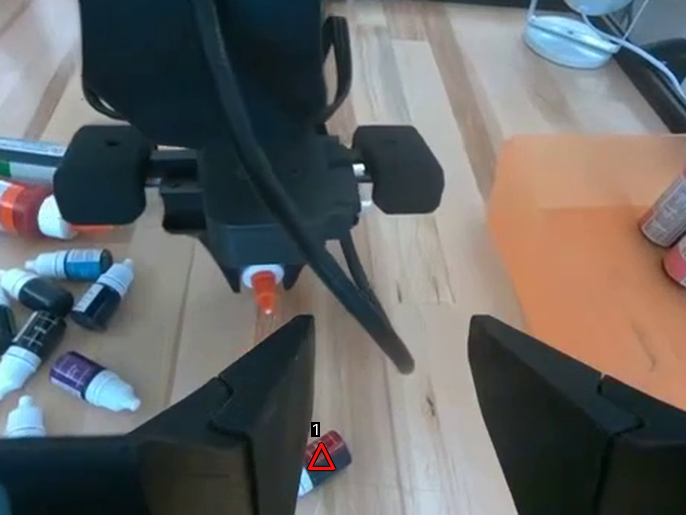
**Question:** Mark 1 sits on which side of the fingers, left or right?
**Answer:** left

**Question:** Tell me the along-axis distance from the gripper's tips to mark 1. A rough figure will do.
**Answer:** around 9 centimetres

